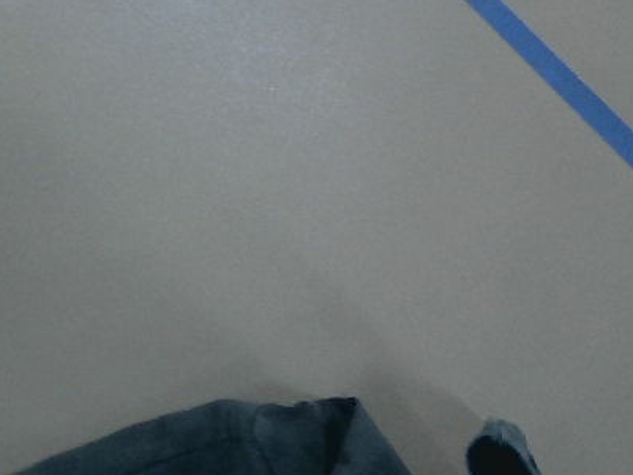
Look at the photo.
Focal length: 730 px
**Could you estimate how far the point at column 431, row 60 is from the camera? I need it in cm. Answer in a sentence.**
The point at column 431, row 60 appears at a camera distance of 26.7 cm.

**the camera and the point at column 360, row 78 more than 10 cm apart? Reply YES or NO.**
YES

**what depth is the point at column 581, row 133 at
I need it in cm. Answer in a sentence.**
The point at column 581, row 133 appears at a camera distance of 25.9 cm.

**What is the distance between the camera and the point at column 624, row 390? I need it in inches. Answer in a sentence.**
The point at column 624, row 390 lies at roughly 9.5 in from the camera.

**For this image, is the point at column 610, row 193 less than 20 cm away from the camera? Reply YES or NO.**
NO

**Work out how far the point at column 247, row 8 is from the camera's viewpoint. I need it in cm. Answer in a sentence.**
Along the camera's viewing axis, the point at column 247, row 8 is 27.5 cm out.

